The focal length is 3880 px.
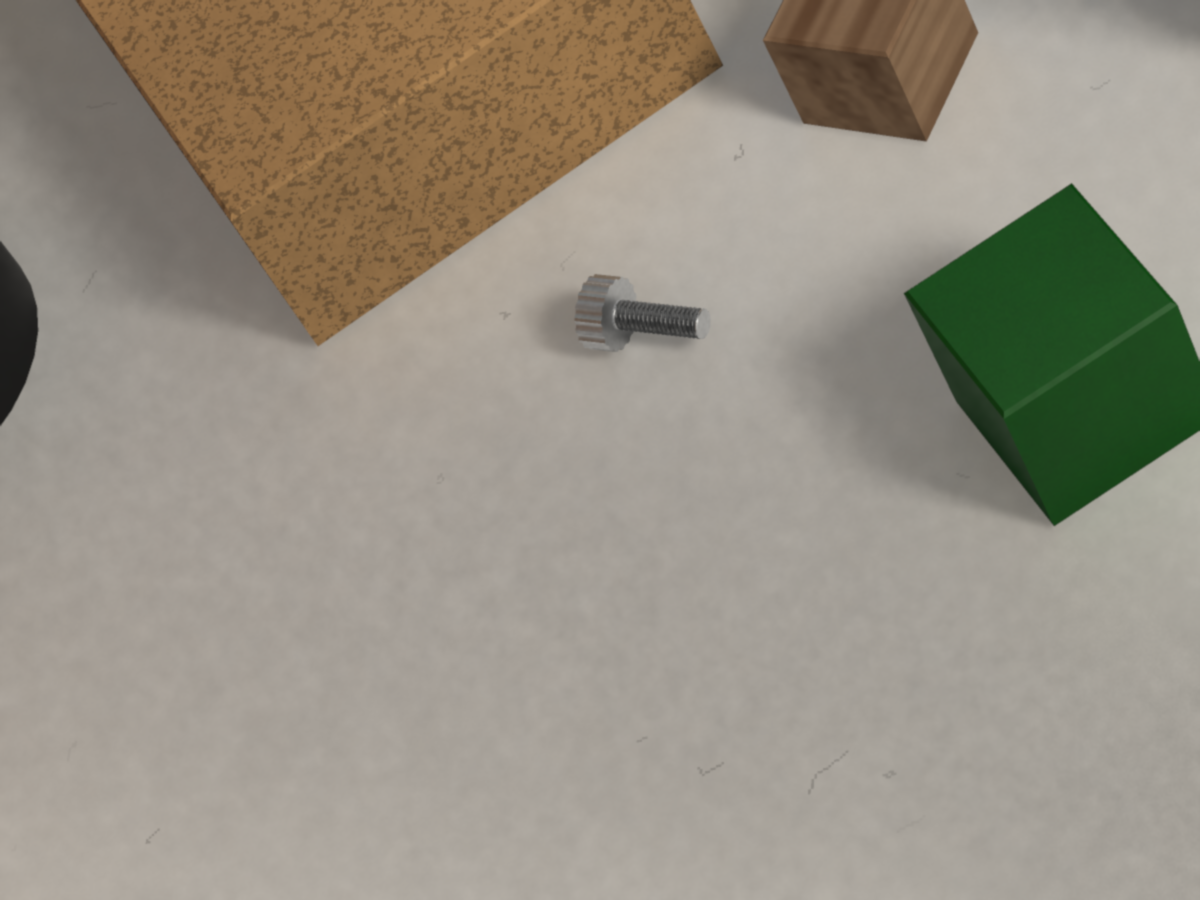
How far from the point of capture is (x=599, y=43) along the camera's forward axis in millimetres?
754

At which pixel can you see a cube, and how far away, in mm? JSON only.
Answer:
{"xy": [871, 61], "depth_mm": 728}

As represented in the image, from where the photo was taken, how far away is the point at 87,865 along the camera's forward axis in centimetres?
71.7

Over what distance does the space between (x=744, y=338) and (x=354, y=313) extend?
8.4 centimetres

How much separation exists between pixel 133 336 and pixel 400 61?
3.49 inches

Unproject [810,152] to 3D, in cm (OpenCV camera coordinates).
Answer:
(4.1, -5.8, 75.4)

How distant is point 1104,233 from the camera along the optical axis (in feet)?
2.205

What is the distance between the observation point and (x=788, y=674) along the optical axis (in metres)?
0.687

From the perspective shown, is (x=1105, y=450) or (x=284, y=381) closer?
(x=1105, y=450)

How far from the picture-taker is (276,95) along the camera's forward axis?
75.1 cm

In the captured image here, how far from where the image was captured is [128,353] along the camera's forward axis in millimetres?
788

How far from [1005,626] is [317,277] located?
0.534 feet

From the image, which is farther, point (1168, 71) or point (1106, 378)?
point (1168, 71)

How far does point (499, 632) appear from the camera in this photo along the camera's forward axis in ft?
2.344

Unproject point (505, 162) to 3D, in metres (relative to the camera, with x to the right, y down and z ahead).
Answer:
(-0.019, -0.056, 0.762)

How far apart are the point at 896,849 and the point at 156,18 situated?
0.238m

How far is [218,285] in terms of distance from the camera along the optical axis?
31.08 inches
